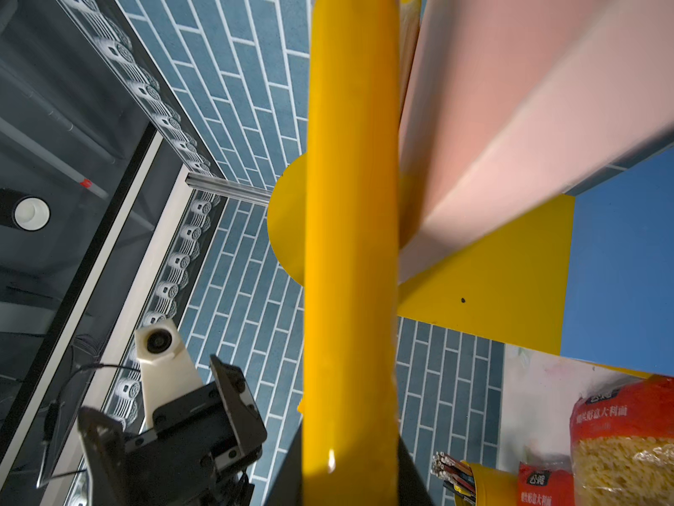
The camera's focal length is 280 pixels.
Prompt: How far off is point [145, 28] from whoever took this picture?
Response: 446 millimeters.

Prompt: How far off is point [188, 96] from whoever took this picture?
Response: 557 millimeters.

Prompt: How far off is point [116, 383] from whoever took this picture?
Response: 698 millimeters.

